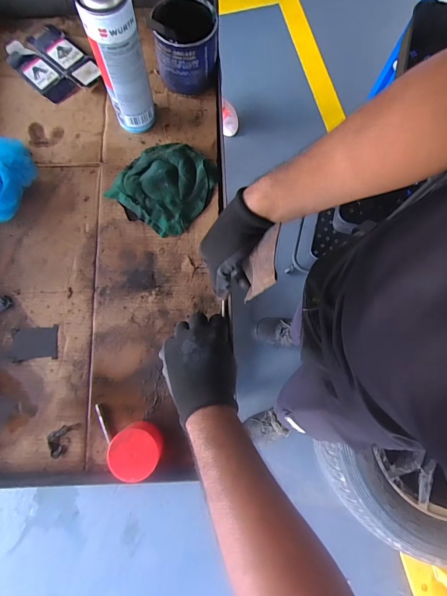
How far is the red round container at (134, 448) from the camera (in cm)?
43.6
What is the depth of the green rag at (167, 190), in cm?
53.7
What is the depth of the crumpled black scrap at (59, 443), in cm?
46.5
